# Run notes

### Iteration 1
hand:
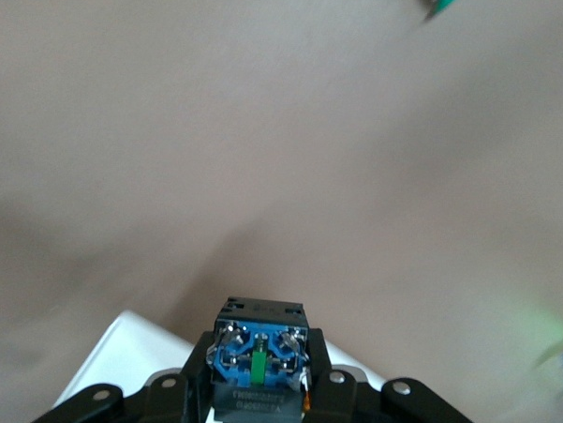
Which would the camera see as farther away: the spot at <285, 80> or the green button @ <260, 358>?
spot at <285, 80>

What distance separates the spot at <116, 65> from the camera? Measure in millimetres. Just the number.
370

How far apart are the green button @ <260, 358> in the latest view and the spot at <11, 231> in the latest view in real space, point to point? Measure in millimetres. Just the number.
388

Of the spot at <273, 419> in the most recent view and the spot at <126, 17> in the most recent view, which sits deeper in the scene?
spot at <126, 17> in the most recent view


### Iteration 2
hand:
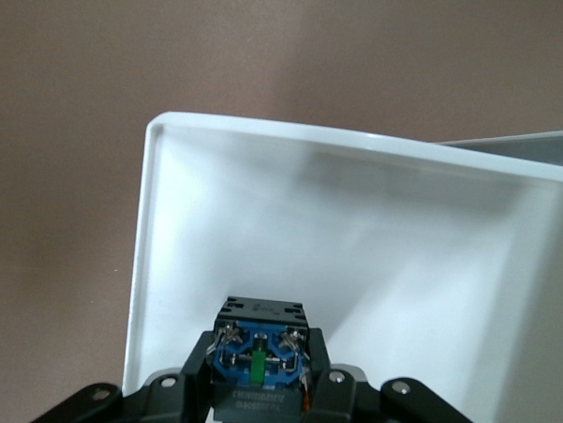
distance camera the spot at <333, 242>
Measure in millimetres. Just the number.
167

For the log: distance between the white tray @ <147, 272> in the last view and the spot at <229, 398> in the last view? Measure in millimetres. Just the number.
69

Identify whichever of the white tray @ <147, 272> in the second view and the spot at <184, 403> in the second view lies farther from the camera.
white tray @ <147, 272> in the second view


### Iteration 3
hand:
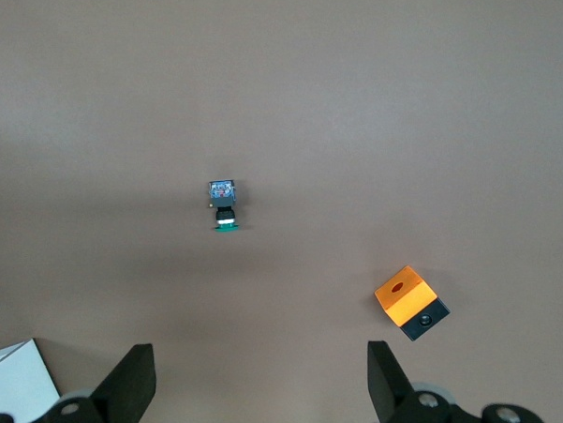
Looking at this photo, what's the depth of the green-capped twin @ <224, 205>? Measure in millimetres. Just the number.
559

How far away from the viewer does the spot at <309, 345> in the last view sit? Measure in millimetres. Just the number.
620

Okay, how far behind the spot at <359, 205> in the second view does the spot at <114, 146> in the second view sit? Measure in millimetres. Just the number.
138

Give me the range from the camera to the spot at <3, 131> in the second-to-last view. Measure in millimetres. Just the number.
292

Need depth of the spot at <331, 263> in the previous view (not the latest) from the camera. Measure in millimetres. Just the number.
168

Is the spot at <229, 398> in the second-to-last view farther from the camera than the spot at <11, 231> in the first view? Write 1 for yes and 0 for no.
0

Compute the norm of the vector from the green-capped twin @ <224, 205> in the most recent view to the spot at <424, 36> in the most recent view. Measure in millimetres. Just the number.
389

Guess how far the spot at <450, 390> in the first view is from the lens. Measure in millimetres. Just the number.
518

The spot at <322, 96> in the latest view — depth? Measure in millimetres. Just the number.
549

